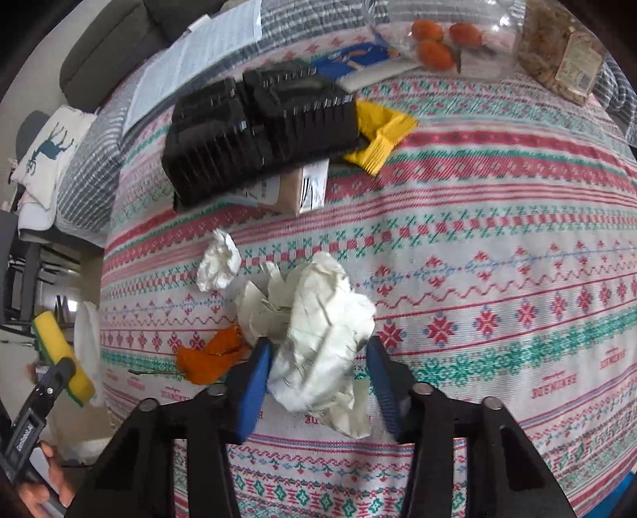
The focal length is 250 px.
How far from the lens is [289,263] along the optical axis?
16.0 cm

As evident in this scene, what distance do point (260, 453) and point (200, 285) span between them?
5.07 inches

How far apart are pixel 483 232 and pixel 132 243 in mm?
338

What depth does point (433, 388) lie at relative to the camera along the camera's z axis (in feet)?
0.245

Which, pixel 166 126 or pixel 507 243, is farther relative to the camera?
pixel 166 126

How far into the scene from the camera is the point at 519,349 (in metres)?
0.101

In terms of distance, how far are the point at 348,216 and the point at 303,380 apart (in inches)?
4.03

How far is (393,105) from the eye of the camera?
0.505ft

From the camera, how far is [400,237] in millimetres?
136

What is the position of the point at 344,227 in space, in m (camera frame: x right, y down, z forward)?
(0.015, -0.033, 0.152)

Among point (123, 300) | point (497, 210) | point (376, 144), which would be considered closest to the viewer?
point (497, 210)

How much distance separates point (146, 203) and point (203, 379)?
8.76 inches

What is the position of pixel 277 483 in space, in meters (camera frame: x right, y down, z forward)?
(-0.031, 0.148, 0.131)

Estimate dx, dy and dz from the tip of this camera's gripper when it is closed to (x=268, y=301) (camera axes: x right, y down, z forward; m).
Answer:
(-0.032, -0.024, 0.016)

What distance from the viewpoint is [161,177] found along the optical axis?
232 millimetres

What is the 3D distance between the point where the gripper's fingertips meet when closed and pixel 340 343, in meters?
0.030

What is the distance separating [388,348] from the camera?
12.9 centimetres

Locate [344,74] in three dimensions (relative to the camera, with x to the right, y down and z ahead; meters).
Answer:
(0.020, -0.175, 0.154)

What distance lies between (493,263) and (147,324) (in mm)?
287

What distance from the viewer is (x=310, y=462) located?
129mm

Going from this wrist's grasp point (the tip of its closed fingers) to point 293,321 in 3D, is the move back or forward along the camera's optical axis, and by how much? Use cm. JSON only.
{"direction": "back", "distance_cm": 2.7}

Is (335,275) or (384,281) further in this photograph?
(384,281)

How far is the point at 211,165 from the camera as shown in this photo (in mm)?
102

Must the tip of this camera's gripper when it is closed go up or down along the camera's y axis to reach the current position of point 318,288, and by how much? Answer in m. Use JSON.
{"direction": "up", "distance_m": 0.033}

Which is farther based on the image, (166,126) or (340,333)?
(166,126)

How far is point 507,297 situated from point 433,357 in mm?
57

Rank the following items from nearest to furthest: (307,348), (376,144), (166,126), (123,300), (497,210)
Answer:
(307,348) → (497,210) → (376,144) → (123,300) → (166,126)
